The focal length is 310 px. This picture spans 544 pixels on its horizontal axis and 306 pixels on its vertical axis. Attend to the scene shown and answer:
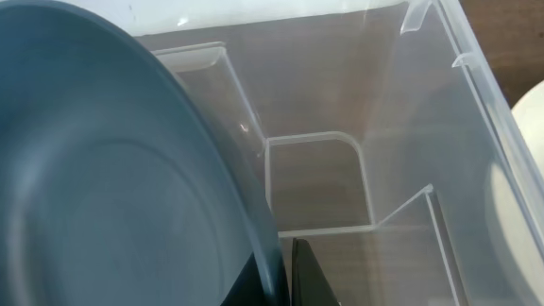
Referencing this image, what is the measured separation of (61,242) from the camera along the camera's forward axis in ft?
0.494

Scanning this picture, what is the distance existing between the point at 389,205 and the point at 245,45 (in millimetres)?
200

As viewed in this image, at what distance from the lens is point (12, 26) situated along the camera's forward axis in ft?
0.418

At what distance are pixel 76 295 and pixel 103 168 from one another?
6.2 cm

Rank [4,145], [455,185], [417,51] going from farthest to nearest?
[417,51] → [455,185] → [4,145]

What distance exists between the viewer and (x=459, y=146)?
0.219 m

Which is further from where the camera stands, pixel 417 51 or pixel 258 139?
pixel 417 51

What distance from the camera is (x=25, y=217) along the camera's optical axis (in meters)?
0.157

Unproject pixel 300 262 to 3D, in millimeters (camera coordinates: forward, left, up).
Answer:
(78, -7, -28)

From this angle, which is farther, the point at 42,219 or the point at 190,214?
the point at 42,219

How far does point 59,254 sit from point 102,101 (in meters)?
0.079

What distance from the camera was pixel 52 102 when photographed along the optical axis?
14.5cm

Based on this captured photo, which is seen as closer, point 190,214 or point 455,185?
point 190,214

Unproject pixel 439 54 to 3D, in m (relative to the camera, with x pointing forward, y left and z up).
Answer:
(0.263, -0.146, 0.086)

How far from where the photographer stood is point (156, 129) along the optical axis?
132 mm

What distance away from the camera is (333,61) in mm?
275

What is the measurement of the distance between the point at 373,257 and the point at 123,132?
16.2 cm

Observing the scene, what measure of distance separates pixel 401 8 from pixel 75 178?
0.309 metres

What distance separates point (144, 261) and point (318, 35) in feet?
0.815

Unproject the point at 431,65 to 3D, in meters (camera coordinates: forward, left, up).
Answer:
(0.258, -0.136, 0.075)

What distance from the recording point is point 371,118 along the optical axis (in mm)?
242

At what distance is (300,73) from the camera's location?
0.899ft

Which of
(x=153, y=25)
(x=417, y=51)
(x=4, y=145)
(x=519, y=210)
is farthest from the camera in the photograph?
(x=153, y=25)
